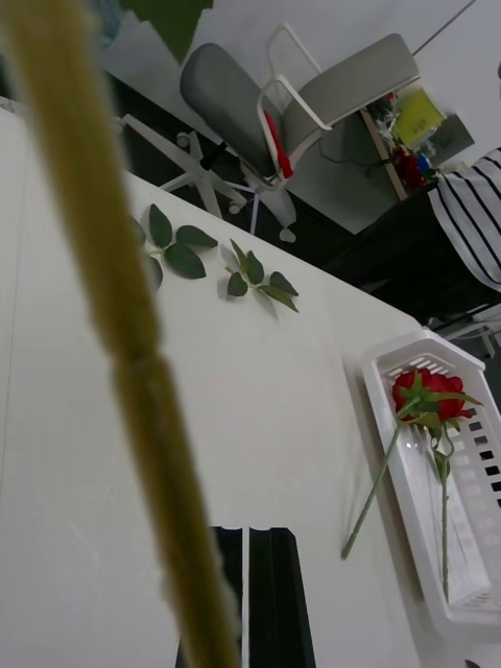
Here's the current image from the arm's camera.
The camera sees point (x=99, y=634) at a depth of 24.4 centimeters.
Compared with point (x=331, y=287), point (x=453, y=323) is farther from the lens by 267.6 centimeters.
The range from the camera to point (x=319, y=569) is 39.7 centimeters.
Point (x=119, y=588) sits 26.3 centimeters from the camera.
From the lens, point (x=136, y=617) is about 26.3 centimeters away.
The distance between the lens and point (x=329, y=151) is 234.1 centimeters.
